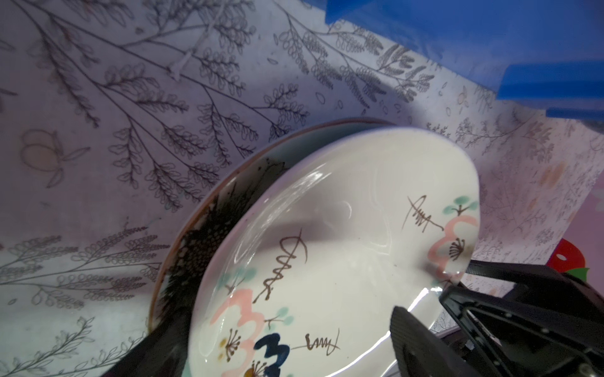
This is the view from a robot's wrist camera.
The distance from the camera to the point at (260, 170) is 8.7 cm.
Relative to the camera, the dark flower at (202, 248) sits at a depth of 9.1 cm.
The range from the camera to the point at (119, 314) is 10.4 cm.
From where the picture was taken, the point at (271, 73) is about 9.6 cm away.
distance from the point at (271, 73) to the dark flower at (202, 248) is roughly 7.9 cm
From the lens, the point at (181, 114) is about 8.7 cm away.
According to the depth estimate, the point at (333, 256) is 13.7 cm from the camera.
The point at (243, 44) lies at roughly 8.8 cm from the camera.
